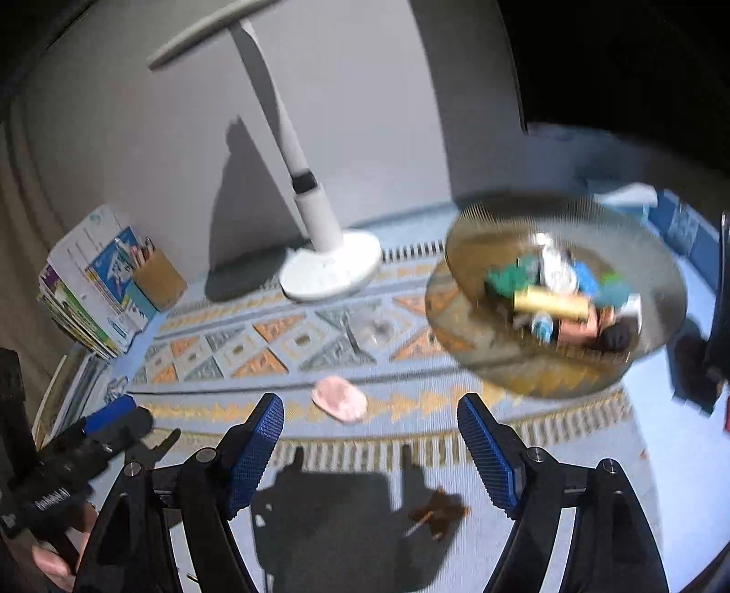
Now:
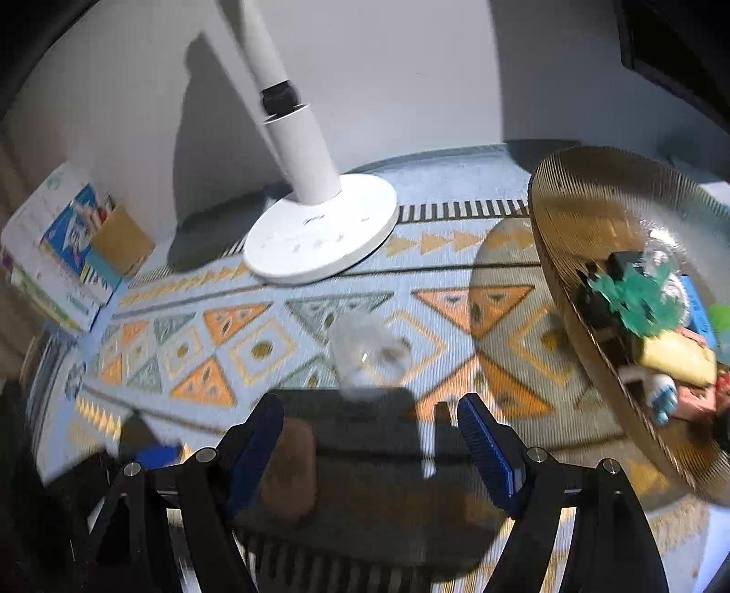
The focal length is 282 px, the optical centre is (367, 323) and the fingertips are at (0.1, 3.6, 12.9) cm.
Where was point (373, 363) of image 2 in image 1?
[373, 335]
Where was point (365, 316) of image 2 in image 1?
[366, 314]
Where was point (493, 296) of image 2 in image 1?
[440, 297]
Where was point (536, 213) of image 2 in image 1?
[450, 246]
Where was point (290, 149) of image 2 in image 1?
[310, 214]
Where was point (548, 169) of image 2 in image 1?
[466, 219]
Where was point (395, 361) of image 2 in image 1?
[385, 333]
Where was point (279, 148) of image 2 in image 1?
[302, 213]
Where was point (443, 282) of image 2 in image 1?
[410, 292]
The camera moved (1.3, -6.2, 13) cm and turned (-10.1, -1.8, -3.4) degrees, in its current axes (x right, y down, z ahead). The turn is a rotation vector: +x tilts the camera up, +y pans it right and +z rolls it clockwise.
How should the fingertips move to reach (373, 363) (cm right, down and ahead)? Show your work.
Match in image 1: (373, 335)
Lens distortion: small
Without the rotation = (373, 335) rotated by (10.1, 1.8, 3.4) degrees = (383, 286)
Disparity in y = 286 − 363 = -77 px
Pixels from centre = 286 − 323 = -37 px
Depth = (focal length × move down − pixels from centre × move ahead) ÷ disparity = (282 × (-6.2) − (-37) × 13) ÷ (-77) = (-1748.4 − (-481)) ÷ (-77) = -1267.4 ÷ (-77) = 16.5 cm
Right of the camera = (x − centre x) × depth ÷ focal length = (373 − 367) × 16.5 ÷ 282 = 0.4 cm
Down from the camera = (y − centre y) × depth ÷ focal length = (363 − 323) × 16.5 ÷ 282 = 2.3 cm
Offset = (right, down, depth) − fingertips = (0.4, 2.3, 16.5) − (0.1, 3.6, 12.9) = (0.3, -1.3, 3.6) cm
Is that point where the fingertips would close? no
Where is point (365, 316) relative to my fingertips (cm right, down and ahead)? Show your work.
Match in image 1: (366, 314)
Lens distortion: small
Without the rotation = (366, 314) rotated by (10.1, 1.8, 3.4) degrees = (377, 264)
Disparity in y = 264 − 316 = -52 px
Pixels from centre = 264 − 323 = -59 px
Depth = (focal length × move down − pixels from centre × move ahead) ÷ disparity = (282 × (-6.2) − (-59) × 13) ÷ (-52) = (-1748.4 − (-767)) ÷ (-52) = -981.4 ÷ (-52) = 18.9 cm
Right of the camera = (x − centre x) × depth ÷ focal length = (365 − 367) × 18.9 ÷ 282 = -0.1 cm
Down from the camera = (y − centre y) × depth ÷ focal length = (316 − 323) × 18.9 ÷ 282 = -0.5 cm
Offset = (right, down, depth) − fingertips = (-0.1, -0.5, 18.9) − (0.1, 3.6, 12.9) = (-0.2, -4.1, 6.0) cm
Is that point where the fingertips would close? no
